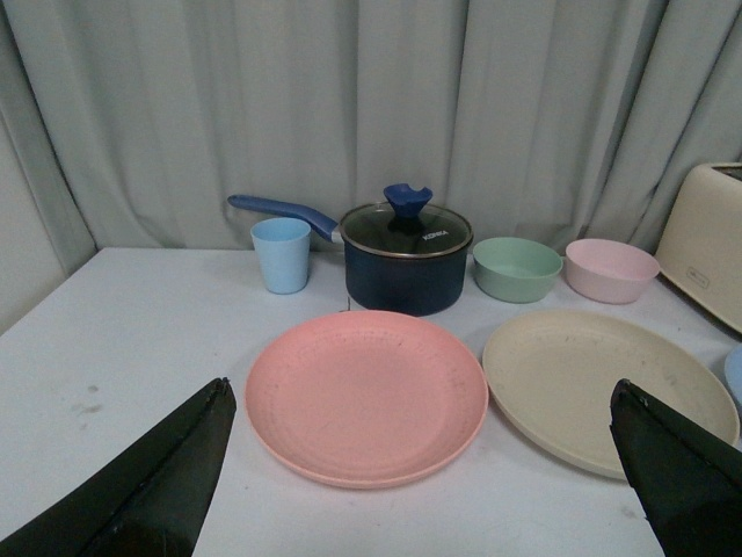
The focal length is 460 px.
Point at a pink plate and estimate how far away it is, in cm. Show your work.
Location: (366, 399)
Edges: (245, 399), (487, 399)
Span in pixels = 487 - 245 = 242 px
Real span ≈ 22.0 cm
Depth = focal length · real span / span in pixels = 460 · 22.0 / 242 = 41.8 cm
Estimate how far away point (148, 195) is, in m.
0.66
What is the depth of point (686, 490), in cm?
7.9
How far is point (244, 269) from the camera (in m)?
0.67
